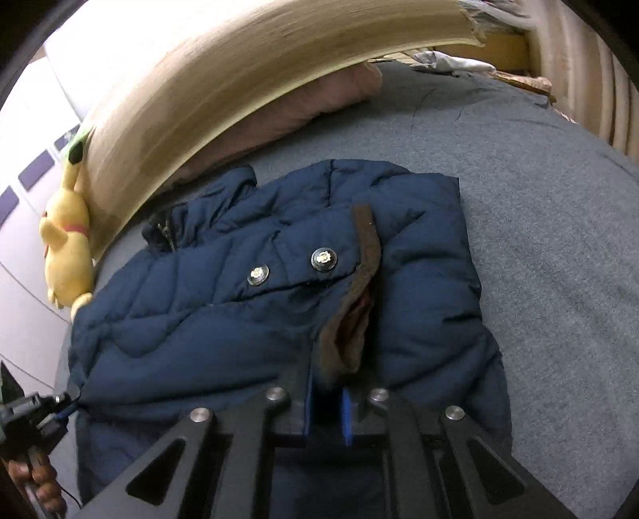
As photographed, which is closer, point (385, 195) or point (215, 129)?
point (385, 195)

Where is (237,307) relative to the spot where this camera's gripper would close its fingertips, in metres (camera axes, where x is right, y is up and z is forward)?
(-0.052, 0.018, 0.013)

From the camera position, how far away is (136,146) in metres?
0.342

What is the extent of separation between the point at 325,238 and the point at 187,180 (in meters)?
0.484

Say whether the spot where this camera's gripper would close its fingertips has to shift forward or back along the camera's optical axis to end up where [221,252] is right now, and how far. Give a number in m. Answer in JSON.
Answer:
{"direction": "forward", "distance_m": 0.043}

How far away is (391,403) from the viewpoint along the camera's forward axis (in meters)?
0.072

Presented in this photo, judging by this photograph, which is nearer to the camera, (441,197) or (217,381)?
(217,381)

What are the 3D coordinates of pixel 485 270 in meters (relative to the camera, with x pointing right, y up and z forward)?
(0.113, 0.004, 0.142)

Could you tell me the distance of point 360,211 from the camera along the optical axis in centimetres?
15.6

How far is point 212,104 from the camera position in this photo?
12.57 inches

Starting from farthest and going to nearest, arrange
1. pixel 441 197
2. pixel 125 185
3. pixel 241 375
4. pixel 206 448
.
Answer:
pixel 125 185, pixel 441 197, pixel 241 375, pixel 206 448

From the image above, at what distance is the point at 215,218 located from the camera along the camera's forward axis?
0.248 metres

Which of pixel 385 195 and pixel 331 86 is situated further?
pixel 331 86

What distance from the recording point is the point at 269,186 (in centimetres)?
23.4

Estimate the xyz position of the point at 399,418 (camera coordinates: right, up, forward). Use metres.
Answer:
(0.025, -0.045, 0.065)

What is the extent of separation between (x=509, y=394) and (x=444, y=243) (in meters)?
0.097

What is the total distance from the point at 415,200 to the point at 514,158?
183 mm

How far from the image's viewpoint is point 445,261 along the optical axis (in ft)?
0.409

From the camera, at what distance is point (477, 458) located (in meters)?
0.048

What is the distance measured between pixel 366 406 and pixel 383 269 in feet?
0.255

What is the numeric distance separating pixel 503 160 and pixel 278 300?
27.8cm

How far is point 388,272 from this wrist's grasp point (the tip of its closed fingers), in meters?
0.053

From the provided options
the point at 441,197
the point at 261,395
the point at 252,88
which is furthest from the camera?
the point at 252,88

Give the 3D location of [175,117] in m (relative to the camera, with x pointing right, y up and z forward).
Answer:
(-0.269, 0.294, 0.320)

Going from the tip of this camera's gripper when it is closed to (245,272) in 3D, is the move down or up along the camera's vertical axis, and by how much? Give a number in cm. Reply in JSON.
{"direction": "up", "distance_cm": 3.9}

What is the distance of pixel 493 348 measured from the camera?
0.100m

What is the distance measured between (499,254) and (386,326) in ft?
0.360
